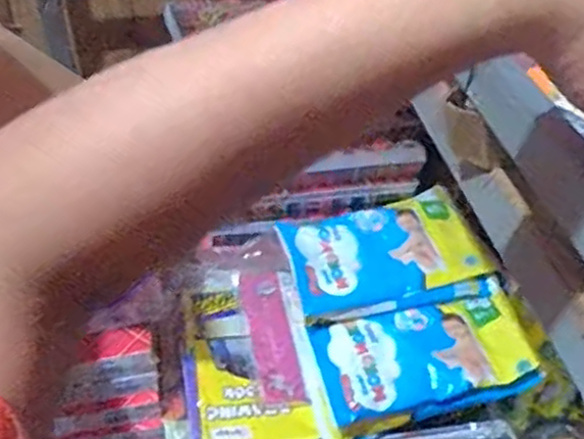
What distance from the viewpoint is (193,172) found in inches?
9.06

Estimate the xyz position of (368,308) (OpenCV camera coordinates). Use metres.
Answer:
(0.081, 0.095, 0.720)

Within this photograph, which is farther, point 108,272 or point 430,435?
point 430,435

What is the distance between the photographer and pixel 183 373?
0.71 m

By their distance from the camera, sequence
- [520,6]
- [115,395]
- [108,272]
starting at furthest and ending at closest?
[115,395], [108,272], [520,6]

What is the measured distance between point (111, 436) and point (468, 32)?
0.61 m

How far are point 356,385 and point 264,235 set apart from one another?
0.22m

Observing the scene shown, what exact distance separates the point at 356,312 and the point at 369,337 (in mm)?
31

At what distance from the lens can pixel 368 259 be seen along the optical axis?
74.0cm

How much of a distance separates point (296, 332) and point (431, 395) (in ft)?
0.55

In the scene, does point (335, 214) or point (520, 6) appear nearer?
point (520, 6)

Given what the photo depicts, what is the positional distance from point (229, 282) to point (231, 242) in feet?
0.15

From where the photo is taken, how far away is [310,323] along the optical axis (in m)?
0.72

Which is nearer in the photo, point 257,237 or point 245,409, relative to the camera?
point 245,409

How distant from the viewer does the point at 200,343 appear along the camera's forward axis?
0.74 meters

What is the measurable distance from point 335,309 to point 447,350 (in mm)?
121

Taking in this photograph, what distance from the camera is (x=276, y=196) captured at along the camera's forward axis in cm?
78.3

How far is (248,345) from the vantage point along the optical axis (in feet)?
2.44

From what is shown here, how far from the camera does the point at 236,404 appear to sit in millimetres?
694

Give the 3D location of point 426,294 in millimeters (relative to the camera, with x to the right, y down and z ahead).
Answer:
(143, 80, 720)

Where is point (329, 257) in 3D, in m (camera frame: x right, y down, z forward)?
(0.041, 0.042, 0.733)

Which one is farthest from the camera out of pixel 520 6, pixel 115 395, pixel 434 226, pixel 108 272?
pixel 434 226

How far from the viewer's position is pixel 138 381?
67.0cm
